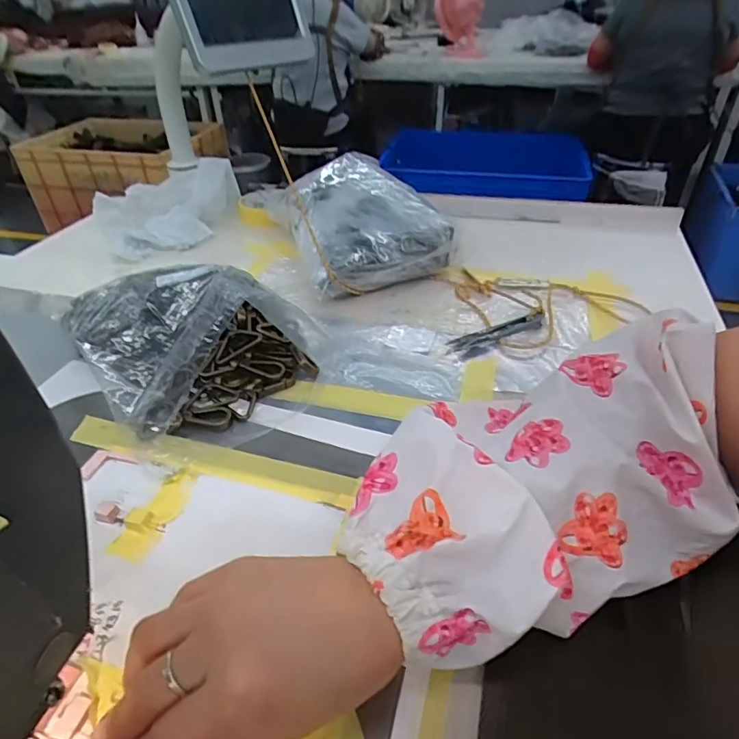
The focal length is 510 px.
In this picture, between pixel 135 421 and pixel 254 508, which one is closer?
pixel 254 508

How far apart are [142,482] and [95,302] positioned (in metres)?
0.21

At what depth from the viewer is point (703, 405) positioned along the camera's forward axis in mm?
239

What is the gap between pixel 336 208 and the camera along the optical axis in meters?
0.54

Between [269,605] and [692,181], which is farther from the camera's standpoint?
[692,181]

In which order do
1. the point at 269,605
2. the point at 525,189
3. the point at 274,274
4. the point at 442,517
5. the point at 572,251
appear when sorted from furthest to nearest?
the point at 525,189 → the point at 572,251 → the point at 274,274 → the point at 442,517 → the point at 269,605

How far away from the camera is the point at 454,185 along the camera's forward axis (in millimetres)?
2153

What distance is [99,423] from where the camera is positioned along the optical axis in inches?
14.72

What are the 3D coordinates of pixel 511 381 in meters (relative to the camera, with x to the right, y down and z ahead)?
(0.112, 0.009, 0.406)

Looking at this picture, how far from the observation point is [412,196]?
0.55 meters

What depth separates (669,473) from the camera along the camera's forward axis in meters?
0.24

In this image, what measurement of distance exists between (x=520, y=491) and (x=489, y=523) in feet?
0.07

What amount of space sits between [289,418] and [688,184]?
8.573 ft

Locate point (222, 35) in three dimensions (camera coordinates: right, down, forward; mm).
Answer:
(-144, -328, 505)

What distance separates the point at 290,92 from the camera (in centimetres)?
219.4

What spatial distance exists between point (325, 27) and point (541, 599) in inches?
92.25

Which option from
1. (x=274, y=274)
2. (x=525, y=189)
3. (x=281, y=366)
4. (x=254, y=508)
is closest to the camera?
(x=254, y=508)

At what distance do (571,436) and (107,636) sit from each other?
249mm

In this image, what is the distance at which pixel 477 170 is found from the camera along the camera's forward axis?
2030mm

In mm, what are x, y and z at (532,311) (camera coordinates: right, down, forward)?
(158, -56, 500)

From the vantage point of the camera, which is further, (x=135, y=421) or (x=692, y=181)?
(x=692, y=181)

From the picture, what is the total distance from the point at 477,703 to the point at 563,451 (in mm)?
118

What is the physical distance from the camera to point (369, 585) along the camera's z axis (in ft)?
0.69
